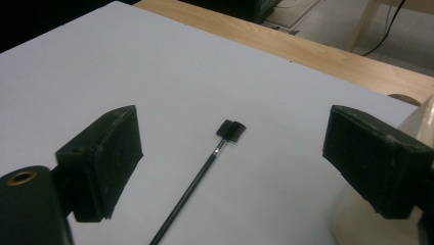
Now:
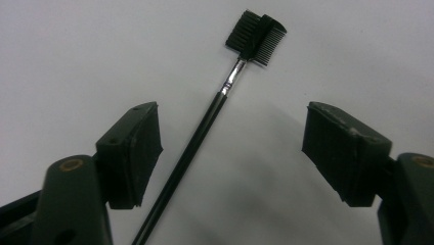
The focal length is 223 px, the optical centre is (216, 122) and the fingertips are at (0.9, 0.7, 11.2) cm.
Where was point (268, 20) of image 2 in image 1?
[237, 123]
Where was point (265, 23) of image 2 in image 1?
[235, 124]
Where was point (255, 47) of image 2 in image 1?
[230, 134]
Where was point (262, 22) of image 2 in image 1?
[234, 124]
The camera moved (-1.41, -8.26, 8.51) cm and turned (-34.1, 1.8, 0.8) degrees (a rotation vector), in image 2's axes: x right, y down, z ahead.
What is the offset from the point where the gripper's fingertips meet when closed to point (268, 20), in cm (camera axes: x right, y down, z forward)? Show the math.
Same point in image 1: (237, 123)
Lens distortion: small
With the camera's turn undone = (237, 123) rotated by (34.1, -1.8, -0.8) degrees = (232, -28)
Disparity in y = -28 - 20 = -48 px
Pixels from centre = -28 - 122 = -150 px
Depth = (focal length * move down - pixels from centre * move ahead) / disparity = (223 * (-8.26) - (-150) * 8.51) / (-48) = (-1841.98 - (-1276.5)) / (-48) = -565.48 / (-48) = 11.8 cm
Right of the camera = (x - centre x) * depth / focal length = (268 - 216) * 11.8 / 223 = 2.8 cm
Down from the camera = (y - centre y) * depth / focal length = (20 - 122) * 11.8 / 223 = -5.4 cm
Offset = (right, down, depth) - fingertips = (2.8, -5.4, 11.8) - (0.9, 0.7, 11.2) = (1.9, -6.1, 0.6) cm
Between the fingers? no
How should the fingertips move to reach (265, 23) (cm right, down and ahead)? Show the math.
Same point in image 1: (235, 124)
Lens distortion: small
With the camera's turn undone = (235, 124) rotated by (34.1, -1.8, -0.8) degrees = (230, -26)
Disparity in y = -26 - 23 = -49 px
Pixels from centre = -26 - 122 = -148 px
Depth = (focal length * move down - pixels from centre * move ahead) / disparity = (223 * (-8.26) - (-148) * 8.51) / (-49) = (-1841.98 - (-1259.48)) / (-49) = -582.5 / (-49) = 11.9 cm
Right of the camera = (x - centre x) * depth / focal length = (265 - 216) * 11.9 / 223 = 2.6 cm
Down from the camera = (y - centre y) * depth / focal length = (23 - 122) * 11.9 / 223 = -5.3 cm
Offset = (right, down, depth) - fingertips = (2.6, -5.3, 11.9) - (0.9, 0.7, 11.2) = (1.7, -6.0, 0.7) cm
Between the fingers? no
